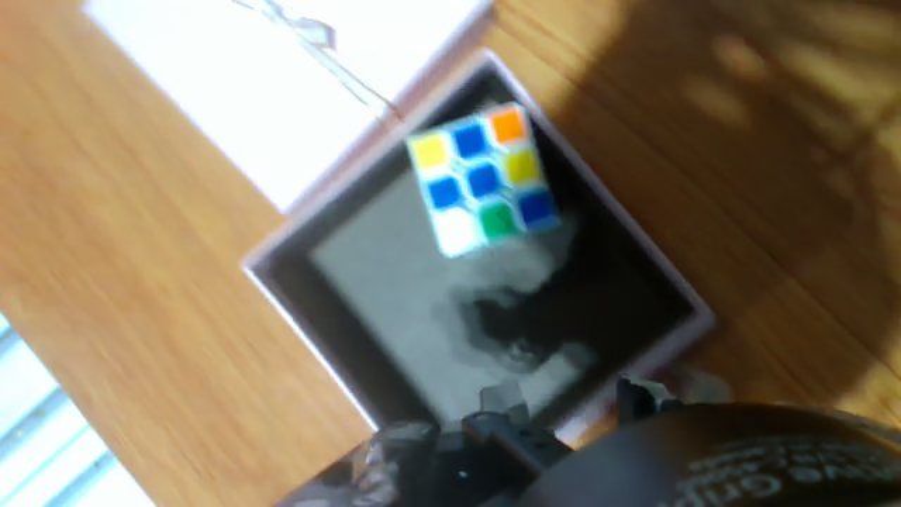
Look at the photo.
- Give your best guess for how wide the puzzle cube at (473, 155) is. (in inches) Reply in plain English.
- The puzzle cube at (473, 155) measures 2.1 inches across.
